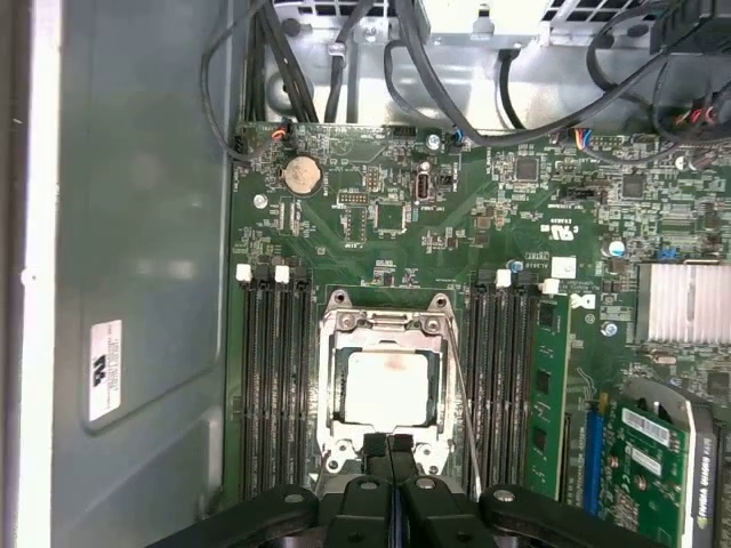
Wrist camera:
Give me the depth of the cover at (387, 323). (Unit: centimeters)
24.5
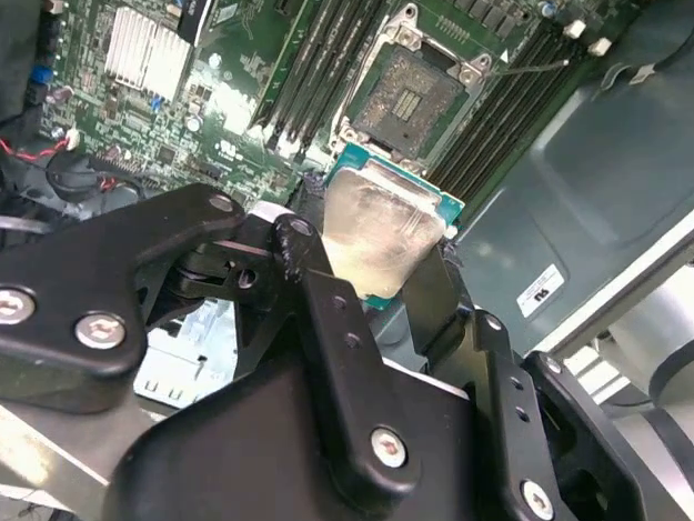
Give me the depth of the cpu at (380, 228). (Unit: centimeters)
14.5
